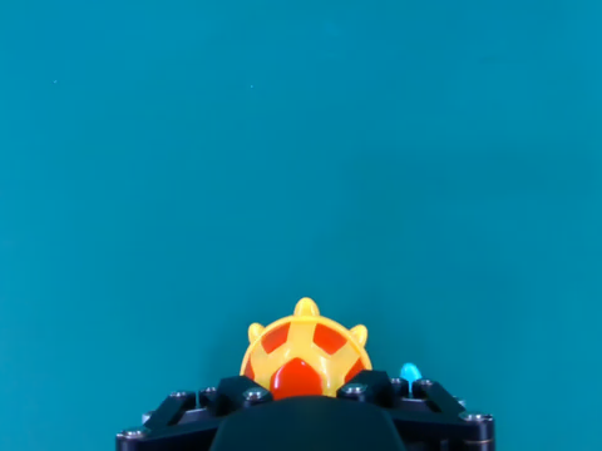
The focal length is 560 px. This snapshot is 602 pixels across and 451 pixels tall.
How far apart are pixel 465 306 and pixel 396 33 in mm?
185

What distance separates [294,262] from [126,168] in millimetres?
128

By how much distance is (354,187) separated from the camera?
1.119 ft

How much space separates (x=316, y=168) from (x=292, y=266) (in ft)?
0.210

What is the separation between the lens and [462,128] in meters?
0.345

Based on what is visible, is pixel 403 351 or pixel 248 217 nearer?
pixel 403 351

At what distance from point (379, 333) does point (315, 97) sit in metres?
0.157

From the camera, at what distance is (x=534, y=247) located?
12.36 inches

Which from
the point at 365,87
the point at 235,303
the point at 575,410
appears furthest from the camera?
the point at 365,87

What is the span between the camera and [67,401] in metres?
0.320

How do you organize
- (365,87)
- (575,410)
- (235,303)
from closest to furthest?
(575,410), (235,303), (365,87)

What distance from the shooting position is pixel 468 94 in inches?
13.86

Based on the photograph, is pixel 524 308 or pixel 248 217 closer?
pixel 524 308

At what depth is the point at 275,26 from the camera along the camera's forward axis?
0.390 meters

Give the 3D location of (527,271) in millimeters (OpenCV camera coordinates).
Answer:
(125, 25, 310)

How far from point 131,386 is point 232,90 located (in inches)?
7.67

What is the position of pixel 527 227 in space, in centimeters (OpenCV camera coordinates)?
(12.8, 0.1, 31.8)

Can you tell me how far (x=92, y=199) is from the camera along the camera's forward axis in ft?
1.189

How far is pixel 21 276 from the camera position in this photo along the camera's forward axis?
350 millimetres

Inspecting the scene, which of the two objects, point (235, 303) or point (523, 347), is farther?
point (235, 303)

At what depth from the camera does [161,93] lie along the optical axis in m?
0.384

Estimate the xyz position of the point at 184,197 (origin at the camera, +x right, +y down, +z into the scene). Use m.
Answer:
(-0.072, -0.018, 0.354)

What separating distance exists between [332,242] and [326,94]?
101 millimetres
